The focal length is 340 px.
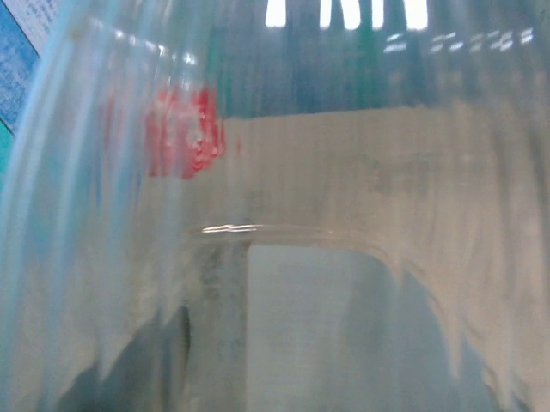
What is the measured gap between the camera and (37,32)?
465mm

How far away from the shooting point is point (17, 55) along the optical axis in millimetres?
447

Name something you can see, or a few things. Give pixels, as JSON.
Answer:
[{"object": "bottle", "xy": [275, 172]}]
